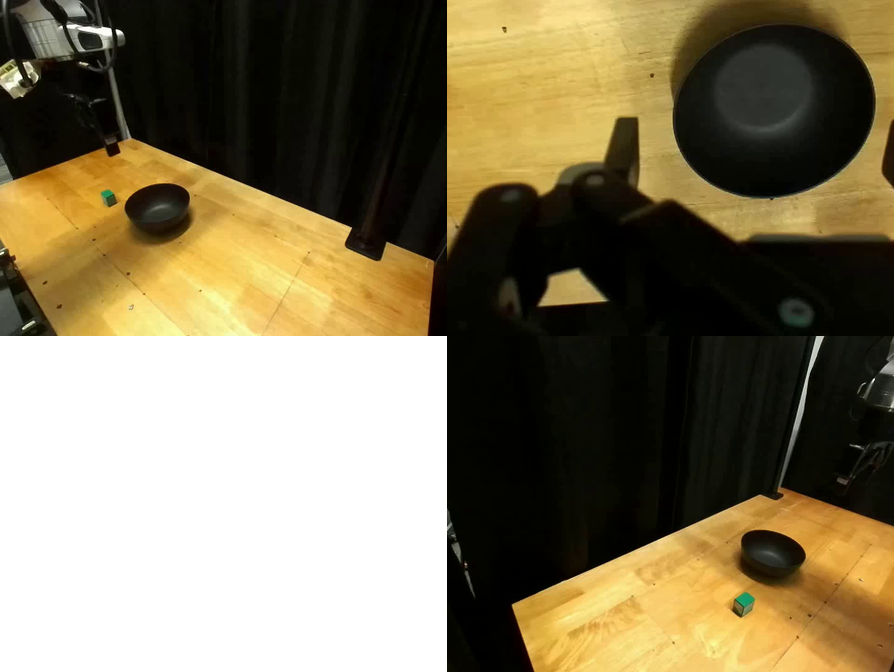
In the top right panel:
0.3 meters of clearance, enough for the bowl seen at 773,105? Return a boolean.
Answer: True
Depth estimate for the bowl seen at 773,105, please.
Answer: Approximately 445 millimeters.
